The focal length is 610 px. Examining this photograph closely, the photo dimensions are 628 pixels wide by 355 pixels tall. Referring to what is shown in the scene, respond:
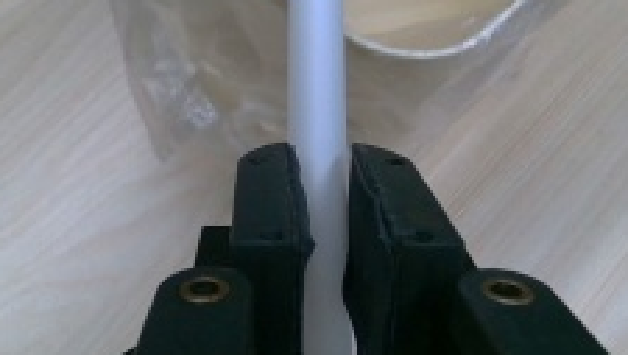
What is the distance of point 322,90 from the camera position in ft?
0.367

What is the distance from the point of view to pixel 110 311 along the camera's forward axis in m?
0.256

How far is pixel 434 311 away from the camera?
8.1 centimetres

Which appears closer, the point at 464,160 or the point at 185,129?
the point at 185,129

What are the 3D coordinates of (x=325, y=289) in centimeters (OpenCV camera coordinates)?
(0.2, 1.8, 9.9)

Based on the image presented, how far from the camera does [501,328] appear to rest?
6.8 cm

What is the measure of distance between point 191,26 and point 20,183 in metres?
0.147

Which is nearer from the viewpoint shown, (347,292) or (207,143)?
(347,292)

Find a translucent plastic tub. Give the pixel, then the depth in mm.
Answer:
[238, 85], 182 mm

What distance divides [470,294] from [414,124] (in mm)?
101

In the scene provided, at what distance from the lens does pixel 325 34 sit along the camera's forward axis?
11.6 cm

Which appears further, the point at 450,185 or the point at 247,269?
the point at 450,185

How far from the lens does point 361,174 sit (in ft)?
0.320

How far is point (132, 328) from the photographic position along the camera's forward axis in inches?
10.01

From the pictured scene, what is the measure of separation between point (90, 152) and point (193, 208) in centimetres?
5.8

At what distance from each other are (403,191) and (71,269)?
0.694ft

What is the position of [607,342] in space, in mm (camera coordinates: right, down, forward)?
(126, 71, 272)

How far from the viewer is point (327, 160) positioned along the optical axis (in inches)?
4.24

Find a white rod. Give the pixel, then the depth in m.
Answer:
[316,43], 0.115 m
